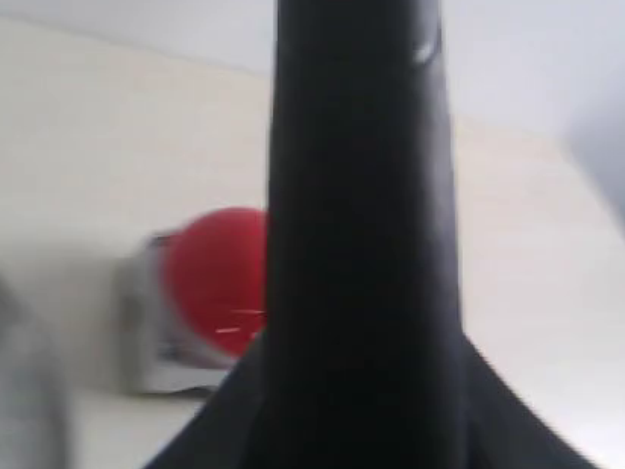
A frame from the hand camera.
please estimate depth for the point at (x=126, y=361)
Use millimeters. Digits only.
378
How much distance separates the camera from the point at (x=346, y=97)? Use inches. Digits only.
2.7
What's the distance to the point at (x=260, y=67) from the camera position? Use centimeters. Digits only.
62.7
